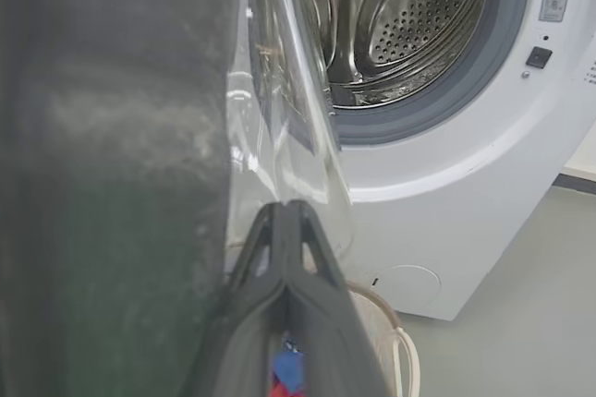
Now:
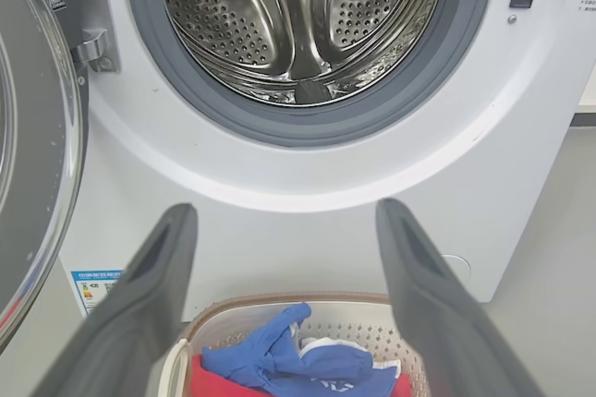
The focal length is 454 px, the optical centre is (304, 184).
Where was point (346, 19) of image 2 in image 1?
[386, 39]
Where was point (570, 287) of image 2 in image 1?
[528, 330]
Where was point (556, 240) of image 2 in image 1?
[527, 286]
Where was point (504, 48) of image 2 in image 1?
[513, 98]
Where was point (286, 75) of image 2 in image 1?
[323, 75]
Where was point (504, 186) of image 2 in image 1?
[486, 218]
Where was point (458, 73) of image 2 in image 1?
[469, 109]
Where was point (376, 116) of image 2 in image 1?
[389, 129]
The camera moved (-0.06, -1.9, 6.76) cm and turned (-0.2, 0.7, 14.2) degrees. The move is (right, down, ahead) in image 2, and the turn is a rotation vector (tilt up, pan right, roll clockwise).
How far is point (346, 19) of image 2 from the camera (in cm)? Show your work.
Match in image 1: (386, 39)
Lens distortion: small
With the camera's turn undone = (386, 39) rotated by (0.2, -0.7, -14.2) degrees = (342, 23)
Disparity in x = 342 - 346 = -4 px, too small to triangulate
Depth by eye ~ 82.1 cm
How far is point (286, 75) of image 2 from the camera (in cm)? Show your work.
Match in image 1: (323, 75)
Lens distortion: small
With the camera's turn undone = (323, 75) rotated by (0.2, -0.7, -14.2) degrees = (290, 73)
Disparity in x = 290 - 286 = 4 px, too small to triangulate
Depth by eye ~ 86.4 cm
